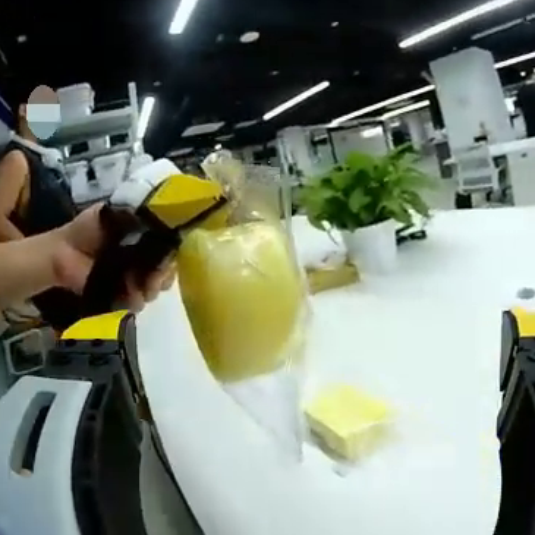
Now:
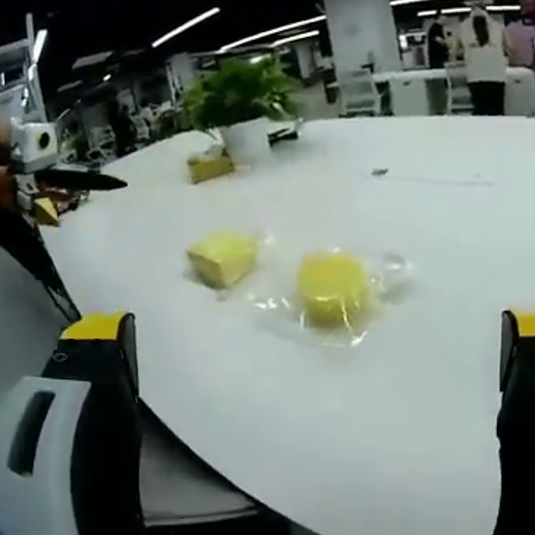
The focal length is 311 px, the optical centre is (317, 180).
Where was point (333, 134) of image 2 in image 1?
[463, 232]
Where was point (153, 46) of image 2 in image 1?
[264, 118]
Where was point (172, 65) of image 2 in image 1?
[284, 138]
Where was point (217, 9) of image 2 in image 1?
[327, 83]
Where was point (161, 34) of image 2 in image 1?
[273, 107]
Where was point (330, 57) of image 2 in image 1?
[442, 130]
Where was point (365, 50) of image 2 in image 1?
[477, 121]
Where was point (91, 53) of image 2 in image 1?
[201, 123]
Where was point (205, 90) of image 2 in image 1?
[326, 187]
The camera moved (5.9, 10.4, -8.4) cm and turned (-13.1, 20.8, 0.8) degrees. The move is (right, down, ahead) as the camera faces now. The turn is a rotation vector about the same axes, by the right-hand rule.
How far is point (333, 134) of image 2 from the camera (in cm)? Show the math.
In image 1: (463, 232)
Lens distortion: too large to triangulate
Depth: about 107.2 cm
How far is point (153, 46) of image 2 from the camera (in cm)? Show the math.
In image 1: (264, 118)
Lens distortion: too large to triangulate
Depth: about 486.1 cm
